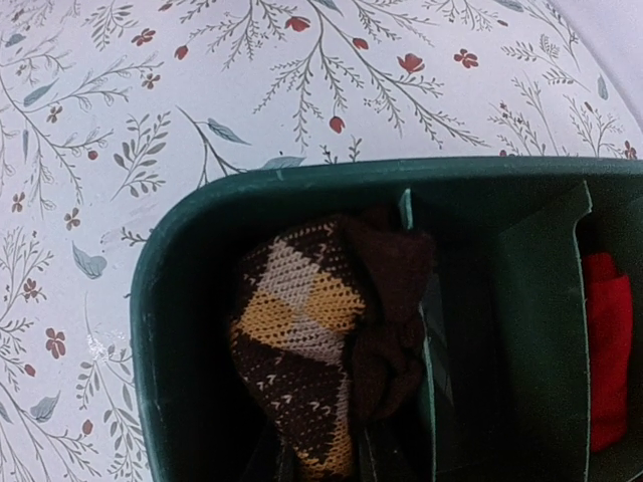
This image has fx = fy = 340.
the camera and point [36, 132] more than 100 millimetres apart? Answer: Yes.
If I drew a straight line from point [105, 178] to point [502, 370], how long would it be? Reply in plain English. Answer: The distance from point [105, 178] to point [502, 370] is 222 millimetres.
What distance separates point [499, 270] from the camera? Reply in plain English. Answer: Relative to the camera, point [499, 270] sits at a depth of 133 millimetres.
